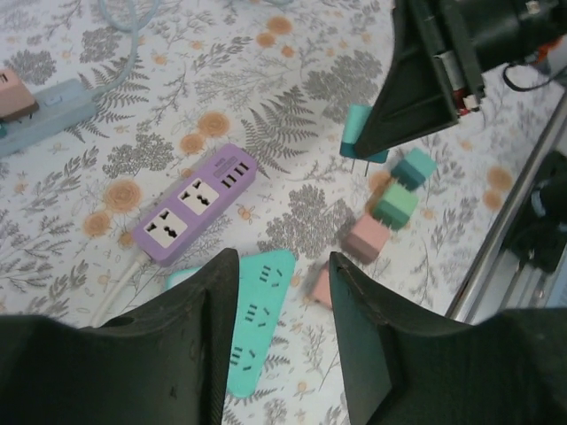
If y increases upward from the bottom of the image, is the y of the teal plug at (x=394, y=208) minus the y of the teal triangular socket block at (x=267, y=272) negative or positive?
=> positive
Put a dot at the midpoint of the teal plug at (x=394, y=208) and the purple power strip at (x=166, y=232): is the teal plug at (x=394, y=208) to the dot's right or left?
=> right
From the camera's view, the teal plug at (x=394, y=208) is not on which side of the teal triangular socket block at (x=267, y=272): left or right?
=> left
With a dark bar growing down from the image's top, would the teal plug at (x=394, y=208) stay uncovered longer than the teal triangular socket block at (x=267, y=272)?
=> no
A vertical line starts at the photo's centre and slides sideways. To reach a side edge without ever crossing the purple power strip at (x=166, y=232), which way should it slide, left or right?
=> right
